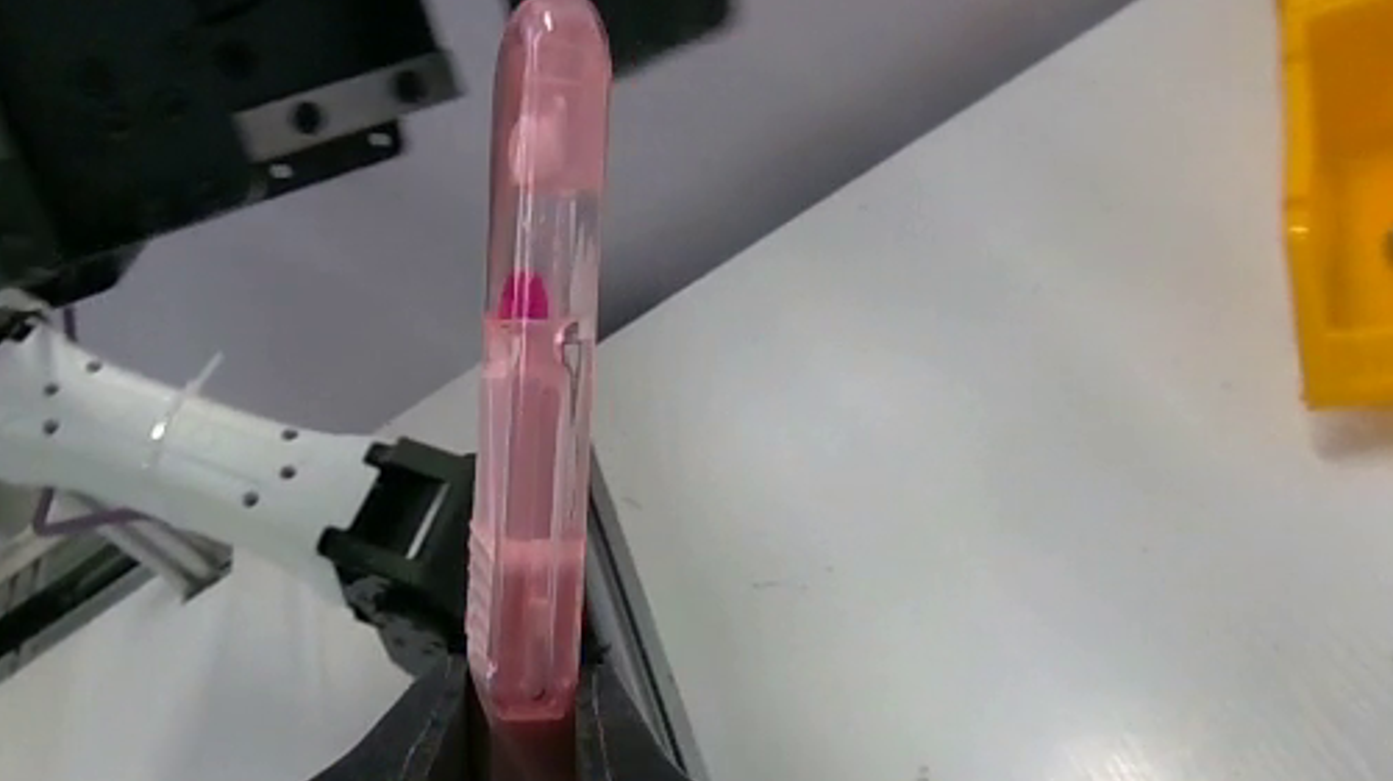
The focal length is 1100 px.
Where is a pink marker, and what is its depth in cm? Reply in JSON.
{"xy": [551, 95], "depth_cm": 12.1}
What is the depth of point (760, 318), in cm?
65.4
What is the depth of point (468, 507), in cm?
46.8
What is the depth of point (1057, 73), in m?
0.64
